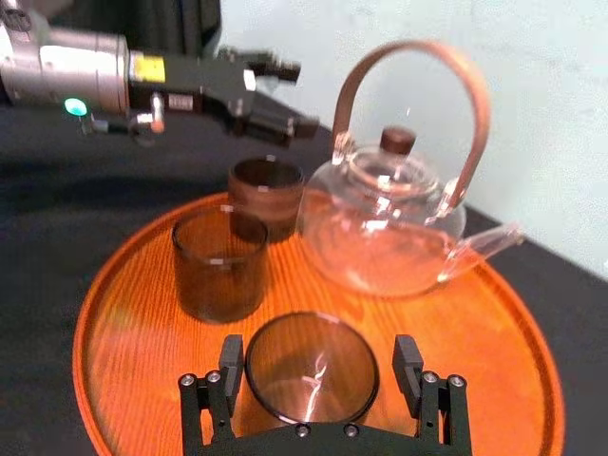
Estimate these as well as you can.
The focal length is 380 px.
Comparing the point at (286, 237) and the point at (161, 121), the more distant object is the point at (286, 237).
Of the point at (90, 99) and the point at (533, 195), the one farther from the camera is the point at (533, 195).
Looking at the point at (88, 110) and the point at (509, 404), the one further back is the point at (88, 110).
